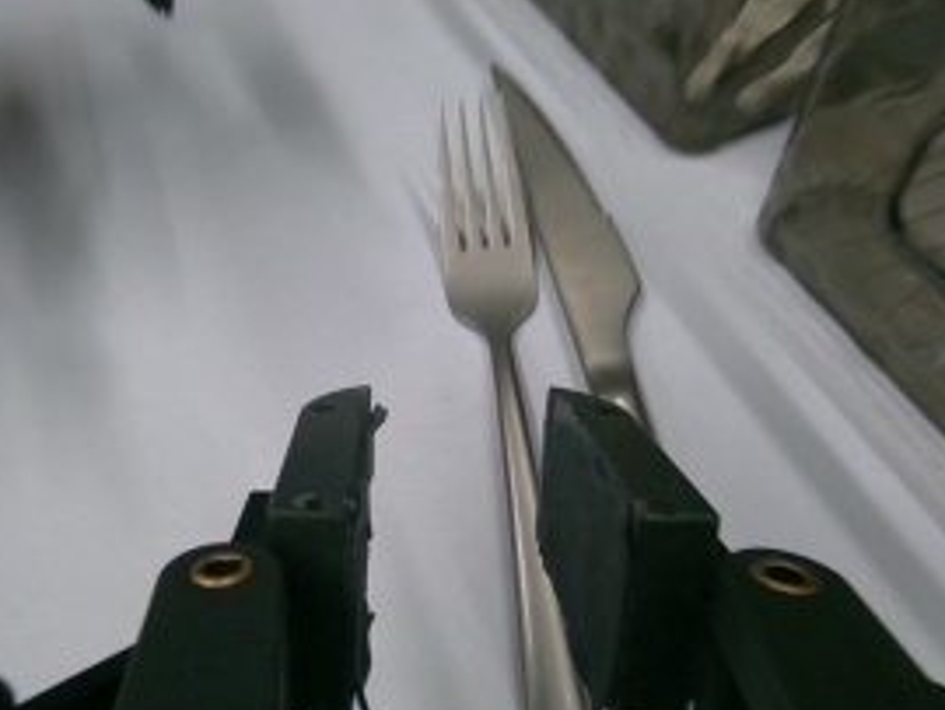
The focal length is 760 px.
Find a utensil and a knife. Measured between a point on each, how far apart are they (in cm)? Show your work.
Utensil: pixel (488, 253), depth: about 20.5 cm
Knife: pixel (589, 260), depth: about 19.7 cm
Gap in the image plane: about 2.5 cm
Depth gap = 20.5 - 19.7 = 0.8 cm
Distance = sqrt(gap in the image plane^2 + depth gap^2) = sqrt(2.5^2 + 0.8^2) = 2.6 cm
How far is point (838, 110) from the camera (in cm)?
15.4
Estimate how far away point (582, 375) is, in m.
0.18
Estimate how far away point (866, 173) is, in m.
0.15
